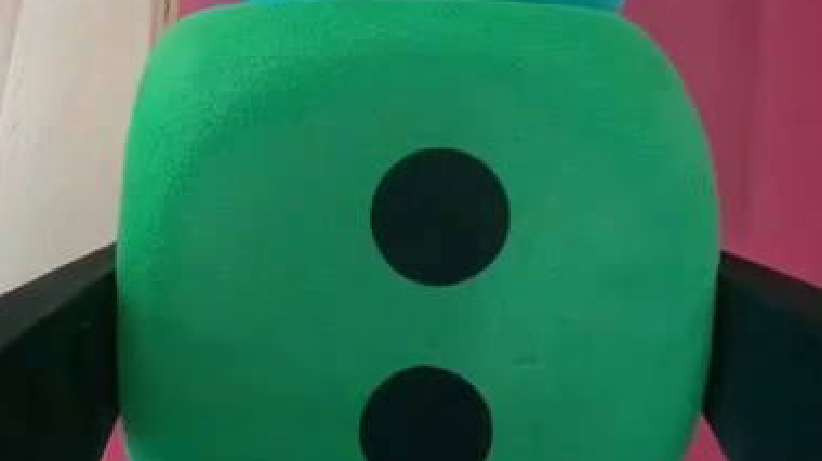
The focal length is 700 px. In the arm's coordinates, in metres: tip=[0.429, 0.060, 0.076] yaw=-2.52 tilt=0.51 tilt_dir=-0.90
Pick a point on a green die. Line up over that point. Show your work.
Green die: at (418, 265)
Where the gripper would land: (407, 262)
Gap right in the picture ≈ 0.000 m
Gap up in the picture ≈ 0.000 m
Picture right, in the arm's axes = (cos(yaw), sin(yaw)) = (cos(-2.52), sin(-2.52)) = (-0.813, -0.582)
Picture up, in the arm's axes = (-sin(yaw), cos(yaw)) = (0.582, -0.813)
Move = gap right × picture right + gap up × picture up = 0.000 × (-0.813, -0.582) + 0.000 × (0.582, -0.813) = (0.000, 0.000) m
Target = tip + move = (0.429, 0.060) + (0.000, 0.000) = (0.429, 0.060) m
Distance to move = √(0.000² + 0.000²) = 0.000 m
Lined up before the move (within 0.02 m)? 0.000 < 0.02, so yes
